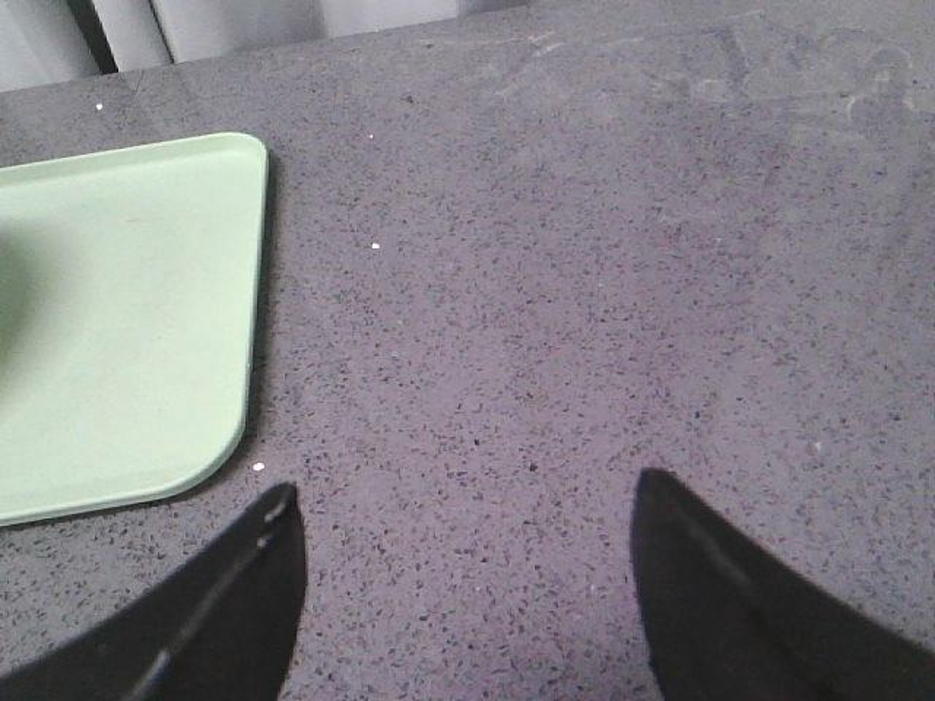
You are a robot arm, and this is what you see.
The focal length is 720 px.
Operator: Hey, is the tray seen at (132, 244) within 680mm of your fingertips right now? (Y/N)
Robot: Y
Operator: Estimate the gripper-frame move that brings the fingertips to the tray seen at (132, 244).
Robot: left by 197mm; down by 28mm; forward by 311mm
